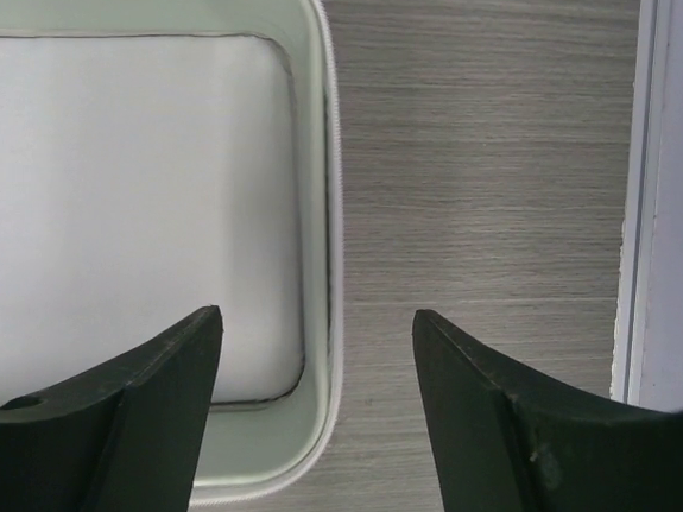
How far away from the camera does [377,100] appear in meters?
0.271

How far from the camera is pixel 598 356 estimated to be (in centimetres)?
30.4

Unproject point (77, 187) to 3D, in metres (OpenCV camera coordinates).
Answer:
(-0.141, -0.037, 0.243)

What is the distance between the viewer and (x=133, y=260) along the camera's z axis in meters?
0.251

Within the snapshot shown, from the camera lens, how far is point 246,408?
272mm

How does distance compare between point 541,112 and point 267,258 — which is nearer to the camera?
point 267,258

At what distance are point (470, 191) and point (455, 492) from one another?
207 mm

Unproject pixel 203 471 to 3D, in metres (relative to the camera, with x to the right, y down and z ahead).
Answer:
(-0.060, 0.094, 0.200)

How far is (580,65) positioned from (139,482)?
31.5 cm

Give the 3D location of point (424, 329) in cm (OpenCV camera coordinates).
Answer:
(2.4, 2.1, 13.5)

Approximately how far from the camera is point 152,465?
0.090 metres

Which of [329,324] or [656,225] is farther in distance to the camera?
[656,225]

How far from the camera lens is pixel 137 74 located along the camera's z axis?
0.243m

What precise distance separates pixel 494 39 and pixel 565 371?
0.209 m

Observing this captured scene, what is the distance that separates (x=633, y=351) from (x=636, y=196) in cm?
10.0

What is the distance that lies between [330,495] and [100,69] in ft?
0.912

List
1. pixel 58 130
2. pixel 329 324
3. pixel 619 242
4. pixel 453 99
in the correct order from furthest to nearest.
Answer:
pixel 619 242 → pixel 453 99 → pixel 58 130 → pixel 329 324

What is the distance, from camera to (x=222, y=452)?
218 mm

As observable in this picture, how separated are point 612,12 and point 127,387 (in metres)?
0.335

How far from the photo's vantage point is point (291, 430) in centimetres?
22.6

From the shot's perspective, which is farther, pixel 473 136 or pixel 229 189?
pixel 473 136

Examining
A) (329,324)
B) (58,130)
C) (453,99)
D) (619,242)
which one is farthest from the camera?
(619,242)

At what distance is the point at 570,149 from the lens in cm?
29.1
